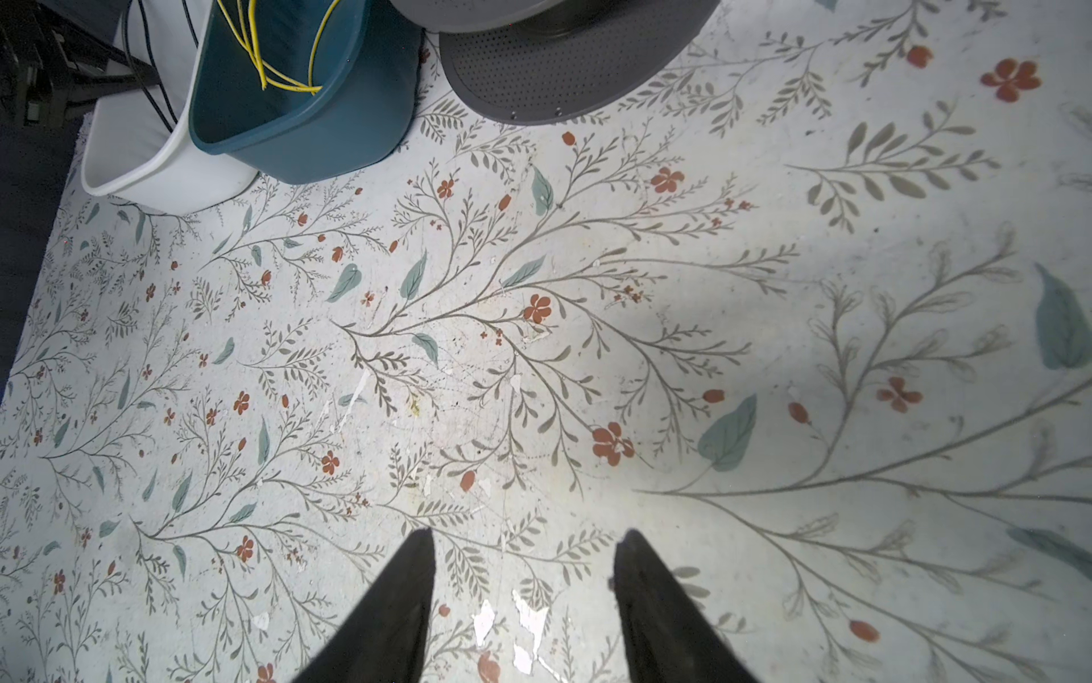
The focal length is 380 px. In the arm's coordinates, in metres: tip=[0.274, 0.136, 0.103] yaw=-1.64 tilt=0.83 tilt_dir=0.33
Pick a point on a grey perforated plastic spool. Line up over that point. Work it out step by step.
Grey perforated plastic spool: pixel (525, 79)
Where the gripper would land: (601, 504)
Gap right in the picture ~ -0.031 m
Gap up in the picture ~ 0.234 m
Picture right, in the arm's axes = (cos(yaw), sin(yaw)) = (cos(-1.64), sin(-1.64)) = (-0.069, -0.998)
Picture up, in the arm's axes = (-sin(yaw), cos(yaw)) = (0.998, -0.069)
Move = gap right * picture right + gap up * picture up = -0.031 * (-0.069, -0.998) + 0.234 * (0.998, -0.069) = (0.236, 0.015) m
Target = tip + move = (0.274, 0.136) + (0.236, 0.015) = (0.510, 0.151) m
Distance to move = sqrt(0.236**2 + 0.015**2) = 0.236 m
Lined up already (within 0.02 m)? 0.236 >= 0.02, so no
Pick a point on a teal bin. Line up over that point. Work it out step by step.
Teal bin: pixel (301, 136)
Where the gripper would land: (601, 504)
Gap right in the picture ~ -0.161 m
Gap up in the picture ~ 0.198 m
Picture right, in the arm's axes = (cos(yaw), sin(yaw)) = (cos(-1.64), sin(-1.64)) = (-0.069, -0.998)
Picture up, in the arm's axes = (-sin(yaw), cos(yaw)) = (0.998, -0.069)
Move = gap right * picture right + gap up * picture up = -0.161 * (-0.069, -0.998) + 0.198 * (0.998, -0.069) = (0.209, 0.147) m
Target = tip + move = (0.274, 0.136) + (0.209, 0.147) = (0.483, 0.283) m
Distance to move = sqrt(0.209**2 + 0.147**2) = 0.256 m
Lined up already (within 0.02 m)? 0.256 >= 0.02, so no
